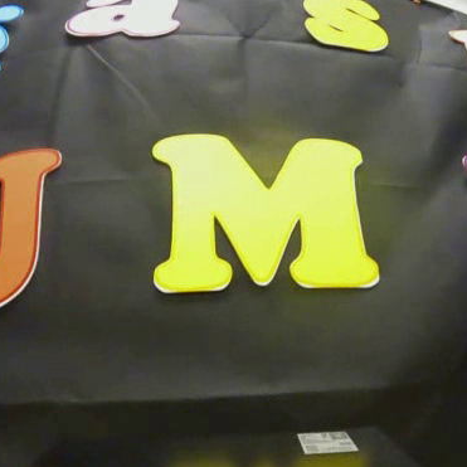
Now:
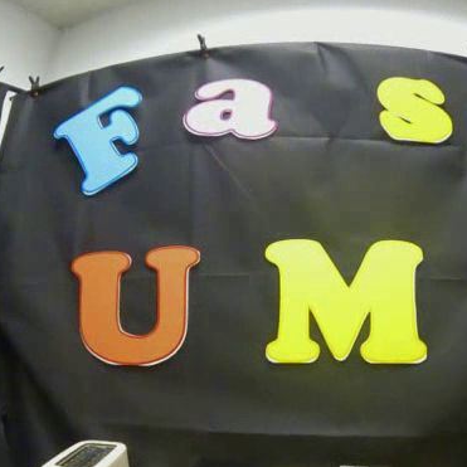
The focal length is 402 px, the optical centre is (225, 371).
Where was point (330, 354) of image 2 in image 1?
[247, 277]
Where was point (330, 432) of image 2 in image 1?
[256, 390]
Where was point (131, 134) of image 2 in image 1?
[0, 44]
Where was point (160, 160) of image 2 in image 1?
[28, 65]
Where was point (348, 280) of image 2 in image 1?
[267, 181]
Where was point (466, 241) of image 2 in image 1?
[412, 148]
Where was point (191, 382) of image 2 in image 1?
[49, 332]
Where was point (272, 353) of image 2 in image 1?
[164, 279]
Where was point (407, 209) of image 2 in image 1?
[339, 110]
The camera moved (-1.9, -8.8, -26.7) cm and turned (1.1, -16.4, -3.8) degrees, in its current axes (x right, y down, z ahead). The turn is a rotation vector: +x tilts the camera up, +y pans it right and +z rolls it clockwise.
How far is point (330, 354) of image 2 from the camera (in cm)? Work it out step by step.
Same point in image 1: (247, 277)
Lens distortion: too large to triangulate
Estimated depth ≈ 77.4 cm
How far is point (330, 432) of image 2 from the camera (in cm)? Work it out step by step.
Same point in image 1: (256, 390)
Lens distortion: too large to triangulate
Estimated depth ≈ 77.7 cm
